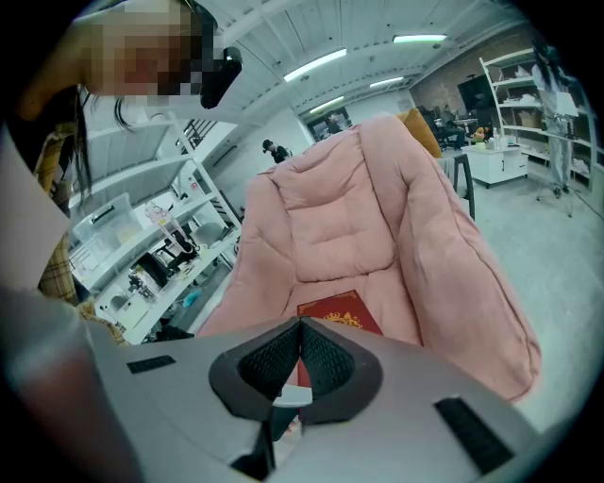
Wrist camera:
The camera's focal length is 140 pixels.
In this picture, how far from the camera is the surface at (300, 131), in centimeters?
Roughly 365.6 centimeters.
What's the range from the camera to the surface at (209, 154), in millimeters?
Roughly 3403 millimeters.
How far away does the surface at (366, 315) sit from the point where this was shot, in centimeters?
Roughly 29.3 centimeters.
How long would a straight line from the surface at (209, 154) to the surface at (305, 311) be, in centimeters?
Roughly 505.2 centimeters.
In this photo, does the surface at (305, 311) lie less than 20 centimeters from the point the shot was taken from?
No.
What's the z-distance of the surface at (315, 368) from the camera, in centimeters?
Roughly 8.4 centimeters.
